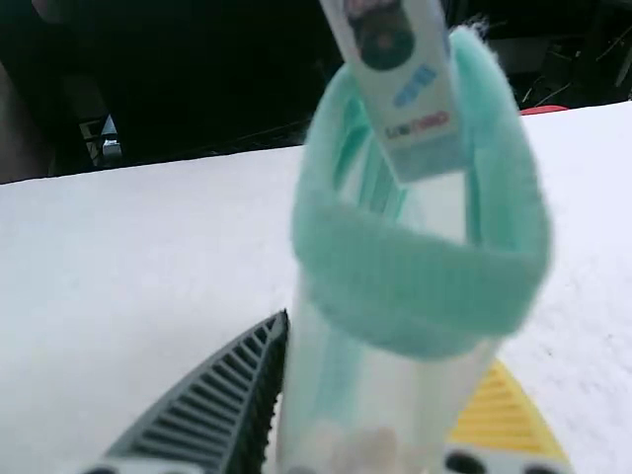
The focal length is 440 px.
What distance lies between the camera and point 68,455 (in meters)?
0.24

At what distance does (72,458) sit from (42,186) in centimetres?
30.3

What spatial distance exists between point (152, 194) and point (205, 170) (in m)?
0.06

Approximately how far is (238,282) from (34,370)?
0.14 m

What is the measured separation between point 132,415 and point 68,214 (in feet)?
0.76

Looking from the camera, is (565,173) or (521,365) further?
(565,173)

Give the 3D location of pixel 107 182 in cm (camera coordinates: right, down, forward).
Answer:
(-21.2, -5.3, 45.0)

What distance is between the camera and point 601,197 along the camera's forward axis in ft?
1.32

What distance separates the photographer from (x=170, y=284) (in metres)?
0.34

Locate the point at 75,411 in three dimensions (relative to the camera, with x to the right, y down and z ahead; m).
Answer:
(-0.142, 0.103, 0.262)

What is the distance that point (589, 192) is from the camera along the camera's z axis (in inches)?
16.10

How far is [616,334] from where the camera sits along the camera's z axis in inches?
11.54

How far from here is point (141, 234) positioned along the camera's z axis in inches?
15.19

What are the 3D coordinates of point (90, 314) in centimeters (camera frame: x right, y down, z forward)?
(-16.2, 5.7, 31.9)

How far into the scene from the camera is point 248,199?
416 millimetres

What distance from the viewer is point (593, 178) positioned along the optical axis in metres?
0.42

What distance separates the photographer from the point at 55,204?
424 millimetres

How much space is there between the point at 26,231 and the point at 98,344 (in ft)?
0.54

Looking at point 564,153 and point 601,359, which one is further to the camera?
point 564,153

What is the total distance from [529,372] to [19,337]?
0.34 metres
